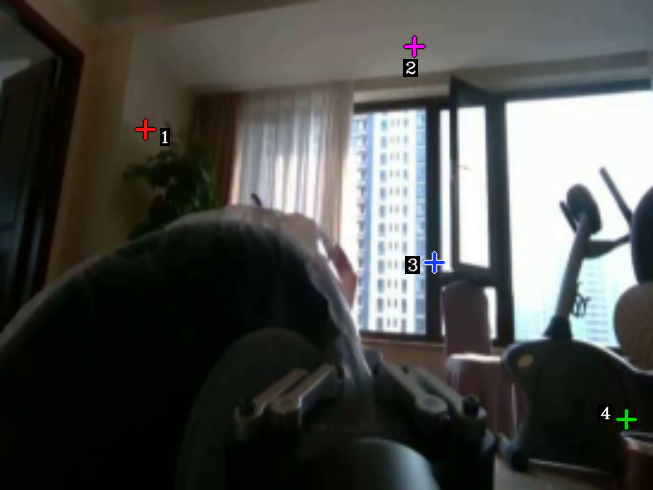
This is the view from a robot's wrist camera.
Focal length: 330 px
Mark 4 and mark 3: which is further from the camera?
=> mark 3
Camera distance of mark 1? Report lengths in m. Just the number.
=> 2.90
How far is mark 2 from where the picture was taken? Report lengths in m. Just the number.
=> 2.77
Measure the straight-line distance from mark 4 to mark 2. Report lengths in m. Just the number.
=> 2.35
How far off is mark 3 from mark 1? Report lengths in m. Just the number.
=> 2.72
